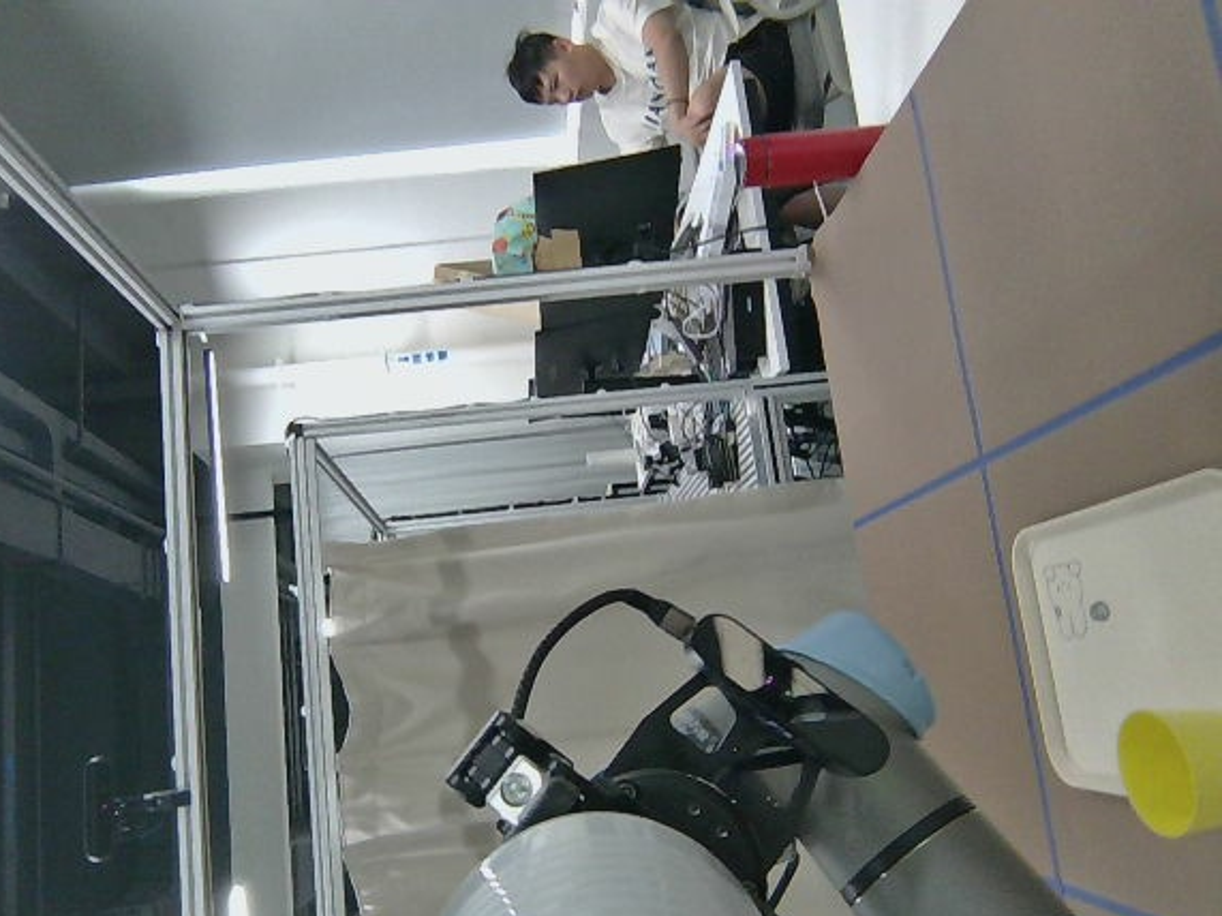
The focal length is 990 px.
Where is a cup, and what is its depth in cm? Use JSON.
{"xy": [1167, 747], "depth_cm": 61.3}
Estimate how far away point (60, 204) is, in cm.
104.7
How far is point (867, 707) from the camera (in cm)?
44.0
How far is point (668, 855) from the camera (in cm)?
28.6
